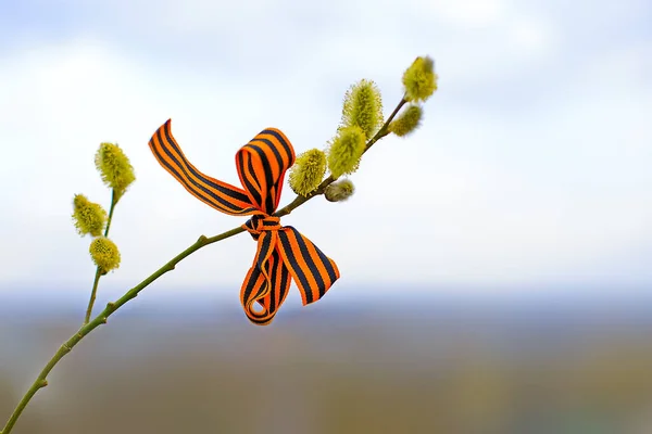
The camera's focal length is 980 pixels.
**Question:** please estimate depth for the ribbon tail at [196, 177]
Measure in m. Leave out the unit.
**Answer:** 0.472

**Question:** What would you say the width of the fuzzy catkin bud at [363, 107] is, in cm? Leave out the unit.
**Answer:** 1.8

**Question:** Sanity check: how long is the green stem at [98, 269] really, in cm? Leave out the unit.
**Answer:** 6.4

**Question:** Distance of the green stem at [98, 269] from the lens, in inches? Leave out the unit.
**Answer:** 18.0

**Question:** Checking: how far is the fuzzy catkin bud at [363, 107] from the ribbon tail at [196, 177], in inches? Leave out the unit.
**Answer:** 3.5

